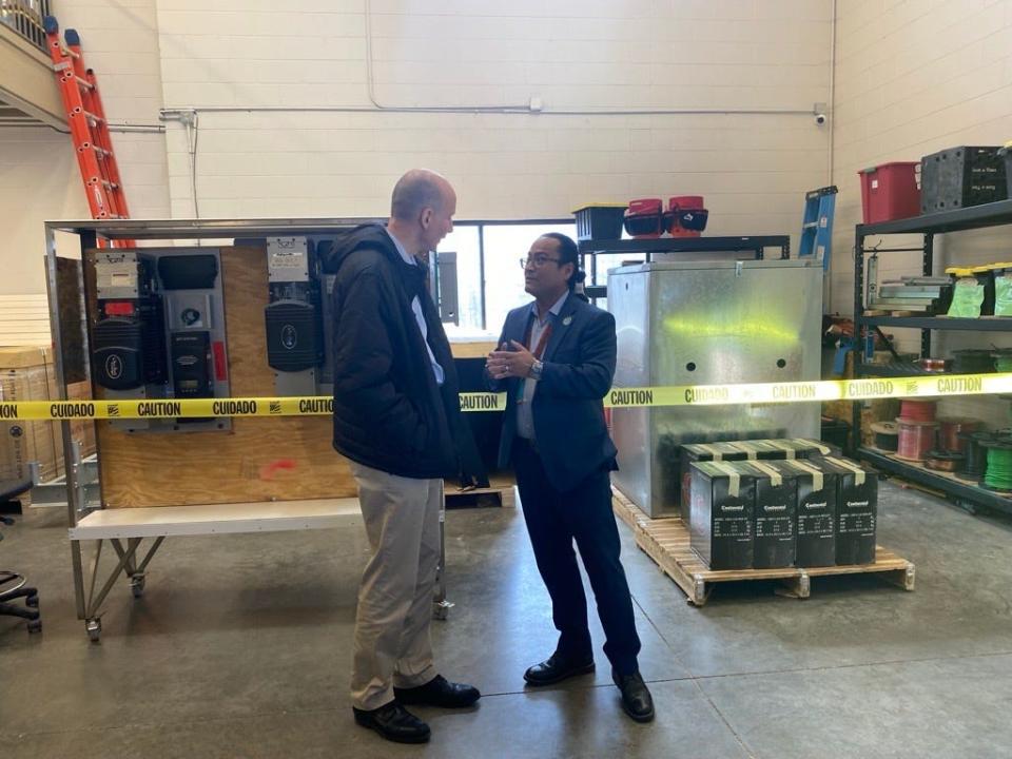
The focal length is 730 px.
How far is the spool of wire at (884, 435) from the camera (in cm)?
580.5
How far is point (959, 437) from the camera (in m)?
5.242
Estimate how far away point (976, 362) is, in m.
5.004
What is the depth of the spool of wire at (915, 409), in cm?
540.2
